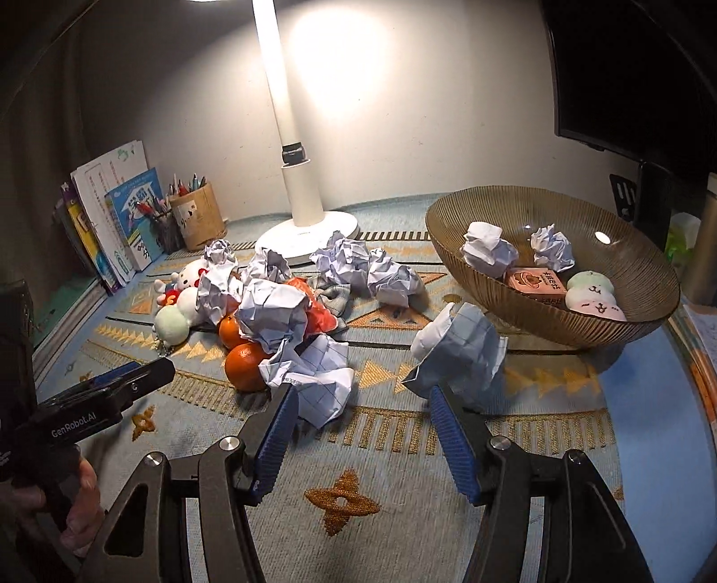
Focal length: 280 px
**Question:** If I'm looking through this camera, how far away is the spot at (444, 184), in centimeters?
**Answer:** About 38.6 cm.

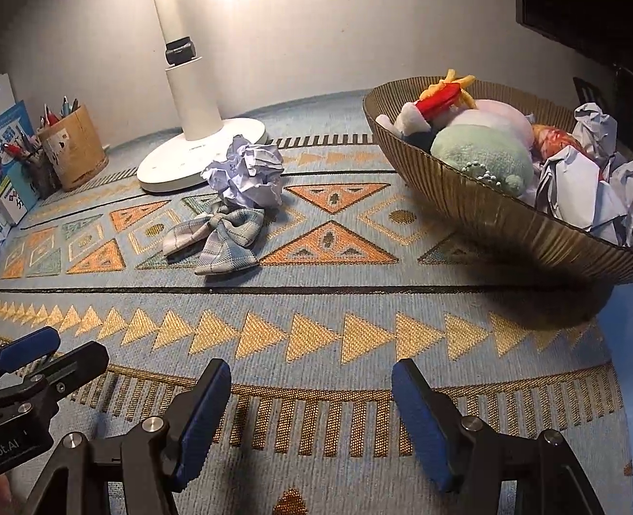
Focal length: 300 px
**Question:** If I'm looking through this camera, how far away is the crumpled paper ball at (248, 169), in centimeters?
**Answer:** About 19.2 cm.

